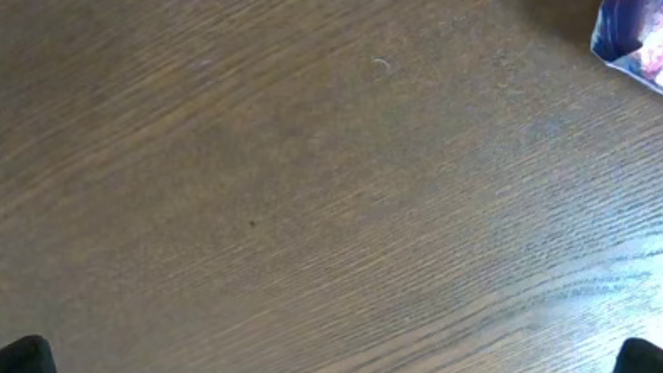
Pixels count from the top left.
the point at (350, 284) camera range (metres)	0.28
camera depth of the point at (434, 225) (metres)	0.28
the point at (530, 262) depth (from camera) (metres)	0.28
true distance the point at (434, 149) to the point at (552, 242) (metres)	0.08
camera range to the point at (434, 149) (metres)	0.27
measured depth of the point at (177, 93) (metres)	0.27
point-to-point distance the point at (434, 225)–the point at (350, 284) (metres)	0.05
